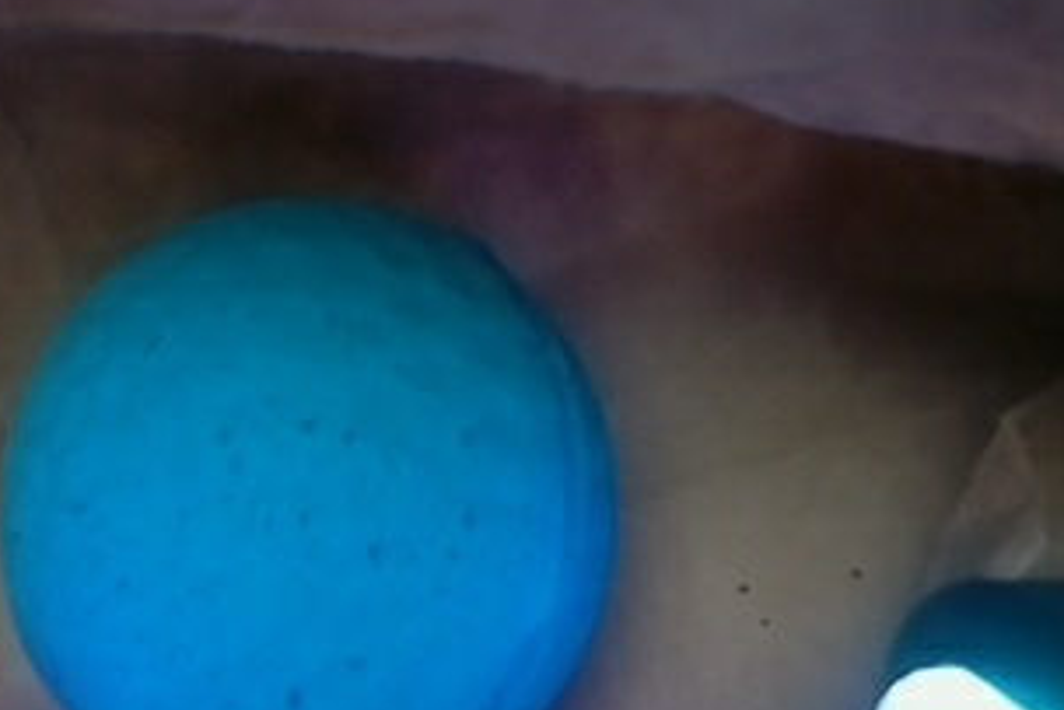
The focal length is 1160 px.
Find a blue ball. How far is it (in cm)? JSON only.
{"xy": [309, 487], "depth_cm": 6.3}
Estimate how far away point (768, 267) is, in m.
0.10
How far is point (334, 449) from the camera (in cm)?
6.4
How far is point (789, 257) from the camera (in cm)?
9.7
